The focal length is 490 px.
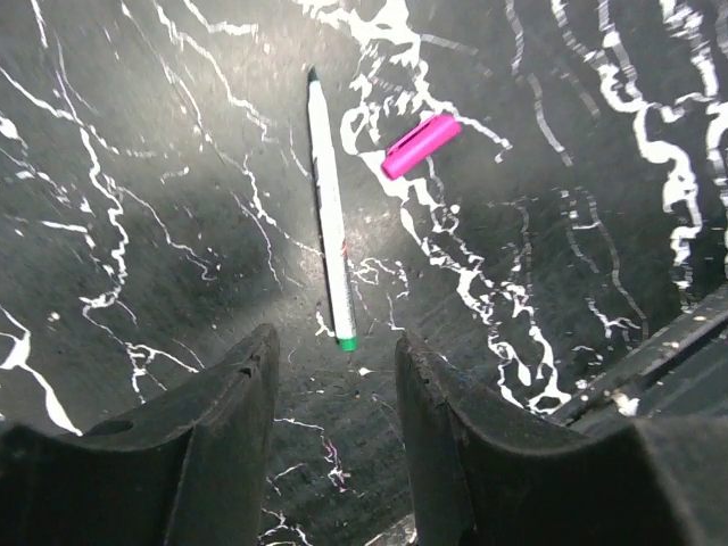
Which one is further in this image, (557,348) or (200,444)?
(557,348)

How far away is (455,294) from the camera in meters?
0.27

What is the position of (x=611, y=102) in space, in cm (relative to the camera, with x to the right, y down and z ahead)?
(13.4, -9.3, 27.3)

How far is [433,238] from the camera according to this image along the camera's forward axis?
0.26 meters

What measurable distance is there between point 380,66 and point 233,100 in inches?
2.79

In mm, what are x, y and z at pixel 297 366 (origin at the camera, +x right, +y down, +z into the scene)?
(-34, 48, 252)

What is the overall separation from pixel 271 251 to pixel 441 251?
0.09 metres

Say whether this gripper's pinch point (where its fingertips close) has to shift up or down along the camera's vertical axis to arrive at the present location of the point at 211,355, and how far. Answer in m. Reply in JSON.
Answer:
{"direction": "down", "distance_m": 0.021}

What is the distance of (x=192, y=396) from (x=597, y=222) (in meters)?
0.26

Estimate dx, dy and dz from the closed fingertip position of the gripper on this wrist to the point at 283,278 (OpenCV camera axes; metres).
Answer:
(-0.031, -0.017, 0.092)

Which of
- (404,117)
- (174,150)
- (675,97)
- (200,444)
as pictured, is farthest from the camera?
(675,97)

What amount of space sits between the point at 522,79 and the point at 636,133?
79mm

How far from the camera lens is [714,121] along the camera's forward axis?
0.29m

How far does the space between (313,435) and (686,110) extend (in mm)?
279

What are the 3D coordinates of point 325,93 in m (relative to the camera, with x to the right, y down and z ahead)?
(-0.018, -0.083, 0.229)

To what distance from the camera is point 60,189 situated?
205 millimetres

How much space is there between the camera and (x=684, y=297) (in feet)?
1.04

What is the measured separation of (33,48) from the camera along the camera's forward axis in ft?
0.63

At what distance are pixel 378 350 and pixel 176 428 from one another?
195mm

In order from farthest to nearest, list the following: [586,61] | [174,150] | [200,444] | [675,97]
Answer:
[675,97] → [586,61] → [174,150] → [200,444]

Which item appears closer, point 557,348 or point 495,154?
point 495,154

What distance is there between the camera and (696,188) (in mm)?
301

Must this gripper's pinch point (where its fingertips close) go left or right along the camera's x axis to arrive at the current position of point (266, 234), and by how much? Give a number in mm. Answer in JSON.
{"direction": "left", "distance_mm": 38}

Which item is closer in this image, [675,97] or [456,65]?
[456,65]

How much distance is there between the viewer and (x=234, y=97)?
218mm

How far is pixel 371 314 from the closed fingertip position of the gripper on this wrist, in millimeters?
110

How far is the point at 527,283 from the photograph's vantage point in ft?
0.92
